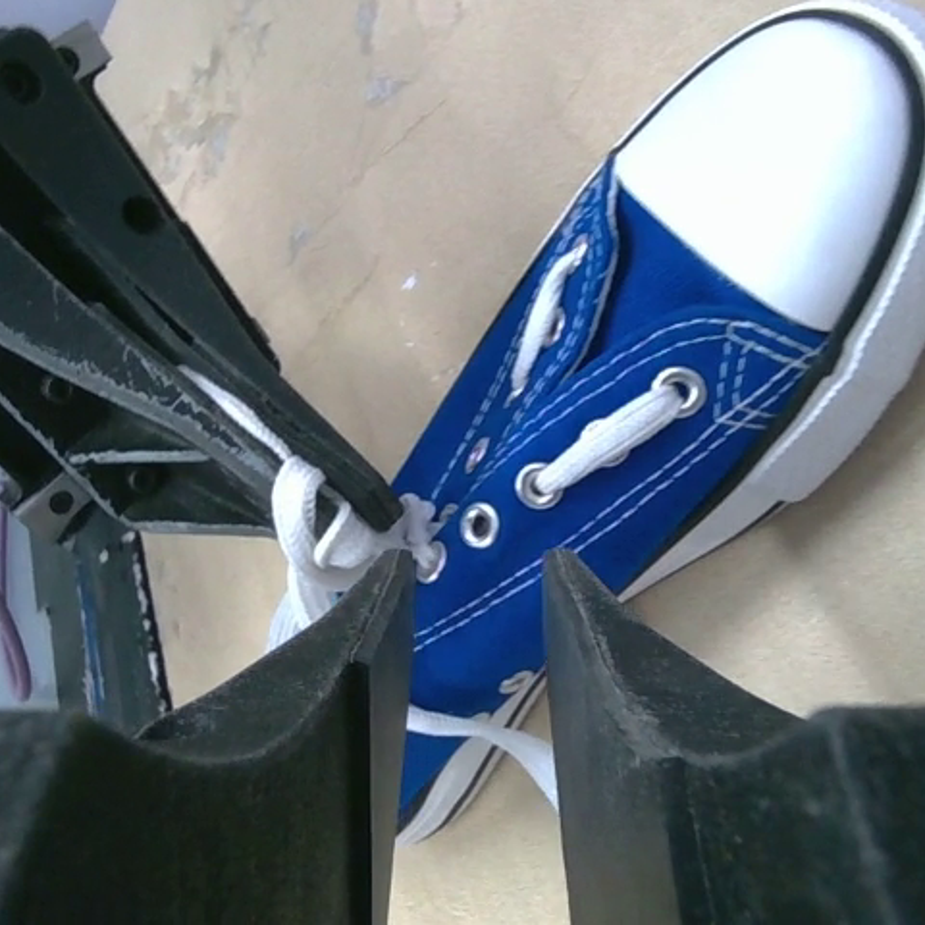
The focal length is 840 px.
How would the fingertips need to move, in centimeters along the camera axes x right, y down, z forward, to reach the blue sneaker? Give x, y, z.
[4.0, -3.6, 0.7]
